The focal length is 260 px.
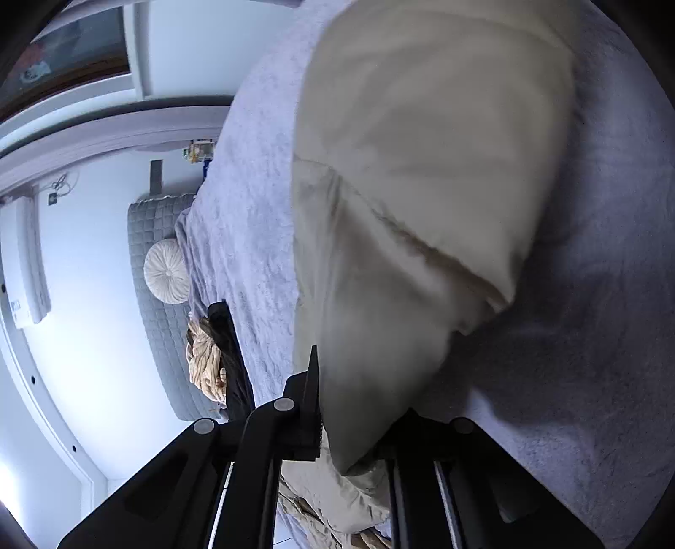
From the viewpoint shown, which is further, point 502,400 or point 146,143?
point 146,143

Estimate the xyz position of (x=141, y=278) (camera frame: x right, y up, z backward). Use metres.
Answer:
(-1.163, 0.062, -1.294)

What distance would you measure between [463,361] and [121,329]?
6.393 ft

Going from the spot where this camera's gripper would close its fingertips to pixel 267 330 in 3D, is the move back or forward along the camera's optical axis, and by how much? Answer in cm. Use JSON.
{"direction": "forward", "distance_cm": 19.2}

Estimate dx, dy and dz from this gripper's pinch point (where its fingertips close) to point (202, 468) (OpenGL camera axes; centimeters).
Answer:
(-3.5, -1.1, 7.8)

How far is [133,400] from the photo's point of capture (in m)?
1.409

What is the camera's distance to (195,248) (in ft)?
3.318

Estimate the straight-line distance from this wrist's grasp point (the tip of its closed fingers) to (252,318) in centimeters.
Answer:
27.3

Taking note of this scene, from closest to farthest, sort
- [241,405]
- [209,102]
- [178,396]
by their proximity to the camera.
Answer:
1. [241,405]
2. [209,102]
3. [178,396]

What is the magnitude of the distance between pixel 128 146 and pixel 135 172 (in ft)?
1.235

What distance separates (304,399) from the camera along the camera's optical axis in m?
0.085

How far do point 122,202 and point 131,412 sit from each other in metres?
1.524

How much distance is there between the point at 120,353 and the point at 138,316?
0.327 meters

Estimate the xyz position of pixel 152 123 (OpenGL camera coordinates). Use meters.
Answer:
(-0.860, 0.793, -0.845)

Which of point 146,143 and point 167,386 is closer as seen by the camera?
point 146,143

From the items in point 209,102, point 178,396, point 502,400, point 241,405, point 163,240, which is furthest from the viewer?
point 178,396

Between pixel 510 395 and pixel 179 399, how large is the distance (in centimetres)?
196.2

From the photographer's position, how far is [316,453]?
2.70 inches

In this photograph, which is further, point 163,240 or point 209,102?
point 163,240

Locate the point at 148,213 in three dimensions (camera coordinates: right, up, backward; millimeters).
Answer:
(-1104, 453, -1255)

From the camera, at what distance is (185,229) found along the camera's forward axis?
120.0cm

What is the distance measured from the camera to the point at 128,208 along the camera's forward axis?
1.241 metres

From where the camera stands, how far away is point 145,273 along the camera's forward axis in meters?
1.201

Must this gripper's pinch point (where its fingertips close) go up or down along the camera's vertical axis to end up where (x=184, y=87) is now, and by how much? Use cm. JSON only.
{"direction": "up", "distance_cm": 93.3}

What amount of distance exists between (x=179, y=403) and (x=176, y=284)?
2.982ft

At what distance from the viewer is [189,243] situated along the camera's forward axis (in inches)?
44.12

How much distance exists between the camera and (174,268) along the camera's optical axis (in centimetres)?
122.5
